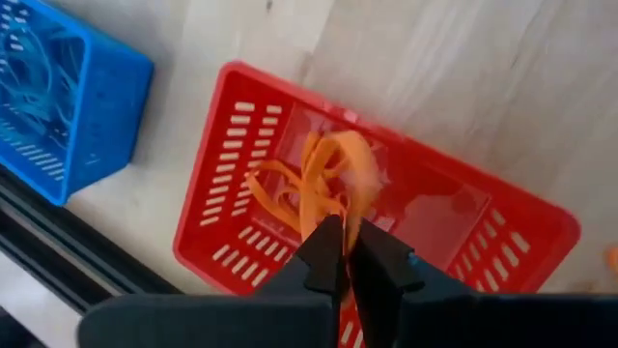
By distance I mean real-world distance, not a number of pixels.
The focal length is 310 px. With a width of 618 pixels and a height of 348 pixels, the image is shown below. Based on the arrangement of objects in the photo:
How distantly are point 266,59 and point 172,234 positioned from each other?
15.8 cm

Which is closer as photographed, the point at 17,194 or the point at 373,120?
the point at 373,120

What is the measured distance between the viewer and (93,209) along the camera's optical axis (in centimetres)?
28.1

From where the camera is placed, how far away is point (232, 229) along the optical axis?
20.0cm

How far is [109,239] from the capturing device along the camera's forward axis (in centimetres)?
28.1

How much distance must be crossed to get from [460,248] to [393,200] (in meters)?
0.044

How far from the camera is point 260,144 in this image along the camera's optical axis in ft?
0.614

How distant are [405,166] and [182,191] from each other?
6.51 inches

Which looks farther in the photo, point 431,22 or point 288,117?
point 288,117

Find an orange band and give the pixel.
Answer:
[323,179]

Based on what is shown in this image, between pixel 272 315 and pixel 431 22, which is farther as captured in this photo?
pixel 431 22

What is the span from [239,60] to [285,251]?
0.126 meters

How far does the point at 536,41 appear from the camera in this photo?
0.144 metres

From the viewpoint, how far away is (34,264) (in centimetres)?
29.9

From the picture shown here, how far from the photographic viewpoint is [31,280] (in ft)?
1.116

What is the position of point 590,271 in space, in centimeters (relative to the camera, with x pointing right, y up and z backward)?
(13.9, -4.7, -15.5)

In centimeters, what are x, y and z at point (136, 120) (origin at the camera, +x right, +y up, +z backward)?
(-13.1, 4.2, -23.2)

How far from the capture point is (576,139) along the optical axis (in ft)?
0.478
